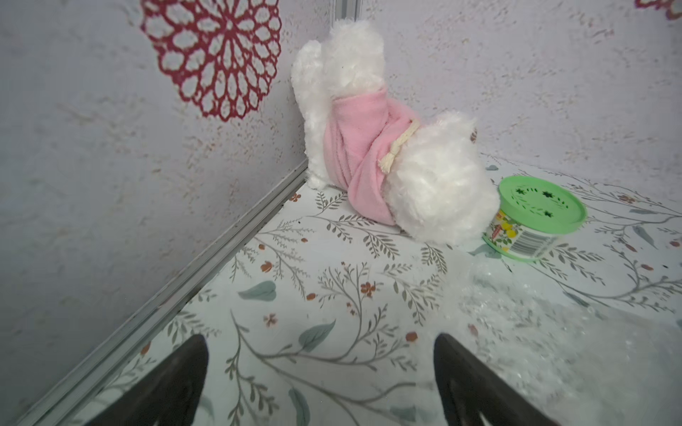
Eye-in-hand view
estimated depth of pixel <389, 29>: 38.6 centimeters
sensor-to-pixel <552, 191> distance: 21.9 centimeters
sensor-to-pixel <218, 102> distance: 26.0 centimeters
pixel <177, 29> depth estimate: 20.6 centimeters
